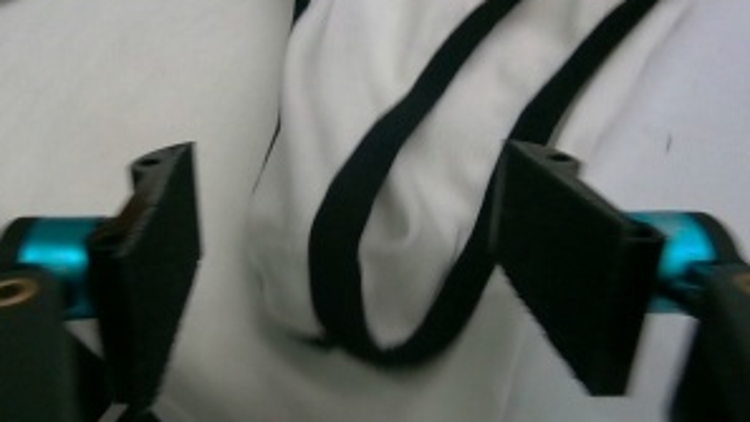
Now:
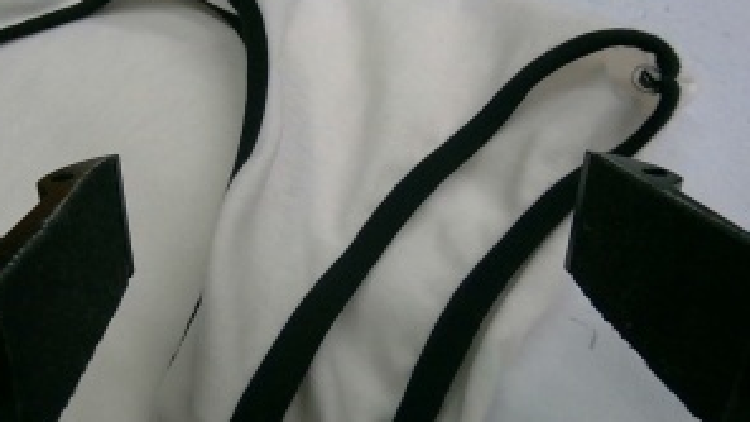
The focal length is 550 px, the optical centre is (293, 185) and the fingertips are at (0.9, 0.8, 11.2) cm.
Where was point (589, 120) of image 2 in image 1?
out of view
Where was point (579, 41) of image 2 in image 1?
out of view
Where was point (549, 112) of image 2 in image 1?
out of view
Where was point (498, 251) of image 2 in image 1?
[560, 76]
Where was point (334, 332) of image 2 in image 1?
[404, 154]
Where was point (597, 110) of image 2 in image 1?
out of view
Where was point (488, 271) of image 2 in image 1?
[550, 96]
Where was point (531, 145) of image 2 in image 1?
out of view
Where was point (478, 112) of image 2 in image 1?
out of view
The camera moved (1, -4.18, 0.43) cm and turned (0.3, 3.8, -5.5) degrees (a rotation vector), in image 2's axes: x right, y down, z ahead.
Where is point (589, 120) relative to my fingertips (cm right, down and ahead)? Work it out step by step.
In image 1: out of view, so can't triangulate
Estimated depth ≈ 16.6 cm
Right of the camera = (x - centre x) * depth / focal length = (589 - 293) * 16.6 / 550 = 8.9 cm
Down from the camera = (y - centre y) * depth / focal length = (120 - 185) * 16.6 / 550 = -2.0 cm
From the fingertips = (right, down, depth) - fingertips = (8.9, -2.0, 16.6) - (0.9, 0.8, 11.2) = (8.0, -2.8, 5.4) cm
Between the fingers? no
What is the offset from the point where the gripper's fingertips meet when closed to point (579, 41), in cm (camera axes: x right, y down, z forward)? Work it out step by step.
In image 1: out of view, so can't triangulate
Estimated depth ≈ 16.2 cm
Right of the camera = (x - centre x) * depth / focal length = (579 - 293) * 16.2 / 550 = 8.4 cm
Down from the camera = (y - centre y) * depth / focal length = (41 - 185) * 16.2 / 550 = -4.2 cm
From the fingertips = (right, down, depth) - fingertips = (8.4, -4.2, 16.2) - (0.9, 0.8, 11.2) = (7.5, -5.0, 5.0) cm
Between the fingers? no
